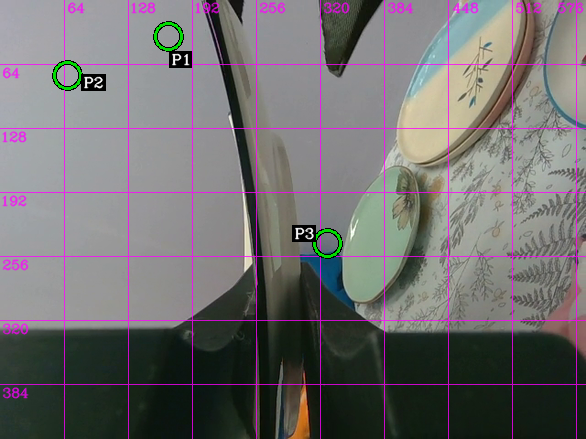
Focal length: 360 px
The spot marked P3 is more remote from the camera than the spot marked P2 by 13.0 cm.
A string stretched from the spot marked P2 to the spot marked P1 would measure 17.1 cm.
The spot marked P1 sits 54.3 cm from the camera.
